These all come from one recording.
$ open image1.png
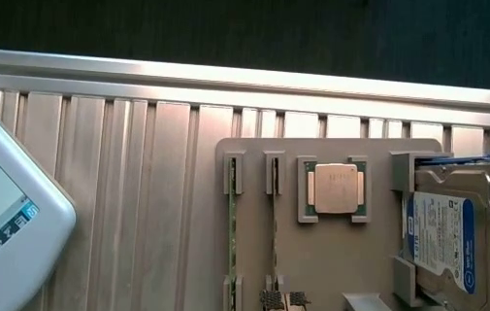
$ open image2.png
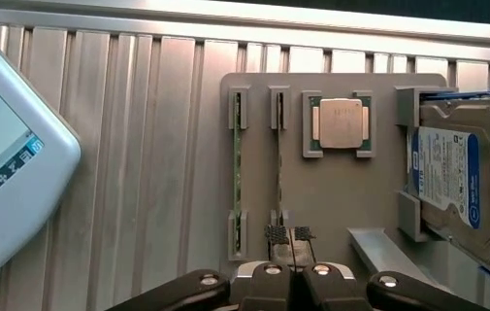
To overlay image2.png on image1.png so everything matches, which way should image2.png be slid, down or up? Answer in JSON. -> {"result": "down"}
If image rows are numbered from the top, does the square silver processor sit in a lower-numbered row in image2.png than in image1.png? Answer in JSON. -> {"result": "yes"}
